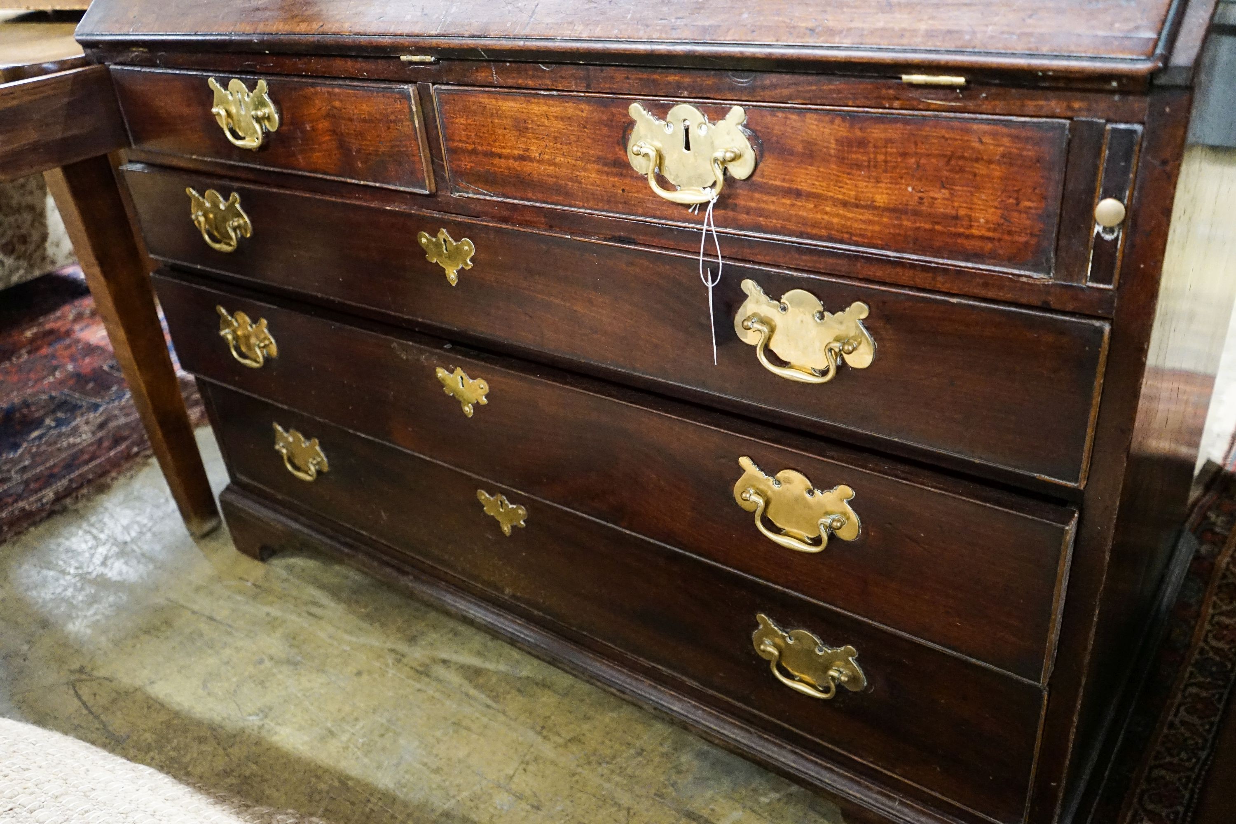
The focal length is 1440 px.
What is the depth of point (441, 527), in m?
1.634
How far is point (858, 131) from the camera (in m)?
1.058
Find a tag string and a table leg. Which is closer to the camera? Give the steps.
Tag string: pixel (710, 276), depth ≈ 118.8 cm
Table leg: pixel (132, 326), depth ≈ 181.2 cm
Compare the depths: 118.8 < 181.2
Answer: tag string
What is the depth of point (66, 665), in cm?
174.1
